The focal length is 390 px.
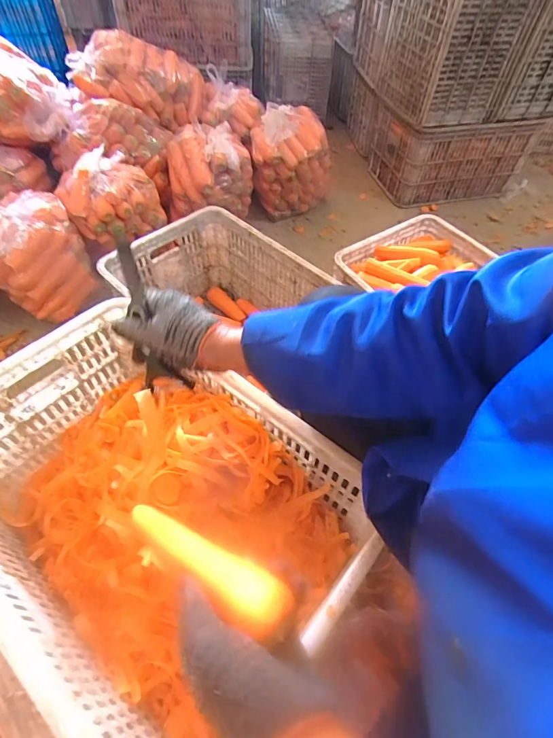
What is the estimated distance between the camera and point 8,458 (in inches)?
28.27

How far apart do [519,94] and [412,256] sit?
2.917 ft

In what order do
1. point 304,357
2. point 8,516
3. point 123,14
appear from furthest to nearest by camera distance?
point 123,14, point 8,516, point 304,357

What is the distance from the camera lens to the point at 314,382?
15.73 inches

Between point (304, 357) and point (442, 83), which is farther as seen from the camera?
point (442, 83)

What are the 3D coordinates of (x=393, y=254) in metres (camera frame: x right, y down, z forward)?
(0.277, -0.270, 0.918)

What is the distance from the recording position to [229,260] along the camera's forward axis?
108.5 cm

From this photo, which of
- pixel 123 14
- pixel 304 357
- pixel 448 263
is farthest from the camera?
pixel 123 14

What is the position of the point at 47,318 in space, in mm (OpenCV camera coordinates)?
(-627, -138, 1063)

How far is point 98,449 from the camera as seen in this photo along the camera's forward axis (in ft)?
2.355

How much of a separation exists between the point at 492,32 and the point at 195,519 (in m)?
1.507

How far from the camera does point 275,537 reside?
1.974ft

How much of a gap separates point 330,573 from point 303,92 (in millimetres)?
2252

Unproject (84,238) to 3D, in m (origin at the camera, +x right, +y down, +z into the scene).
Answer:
(-0.526, -0.358, 1.065)

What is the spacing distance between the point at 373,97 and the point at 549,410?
181.7 centimetres

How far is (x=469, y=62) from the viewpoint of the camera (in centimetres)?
116.6

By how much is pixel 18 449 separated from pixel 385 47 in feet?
6.589

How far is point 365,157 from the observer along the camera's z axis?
1.856 m

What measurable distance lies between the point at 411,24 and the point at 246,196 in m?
0.787

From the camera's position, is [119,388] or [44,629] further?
[119,388]

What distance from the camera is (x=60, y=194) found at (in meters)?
1.076

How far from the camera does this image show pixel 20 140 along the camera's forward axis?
114.8cm
